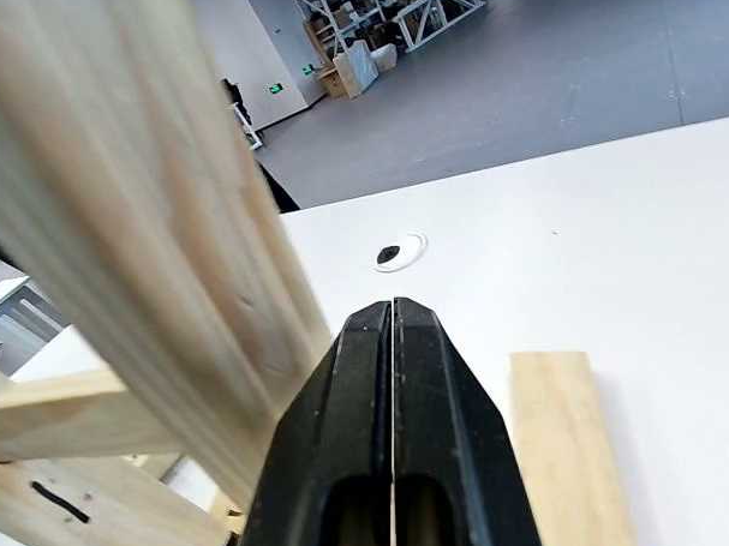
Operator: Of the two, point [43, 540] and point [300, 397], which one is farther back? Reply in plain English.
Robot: Point [43, 540] is deeper.
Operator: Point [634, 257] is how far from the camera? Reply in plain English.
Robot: About 0.224 m.
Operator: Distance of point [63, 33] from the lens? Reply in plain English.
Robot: Looks like 0.066 m.
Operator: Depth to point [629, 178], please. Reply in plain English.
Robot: It's 0.280 m away.
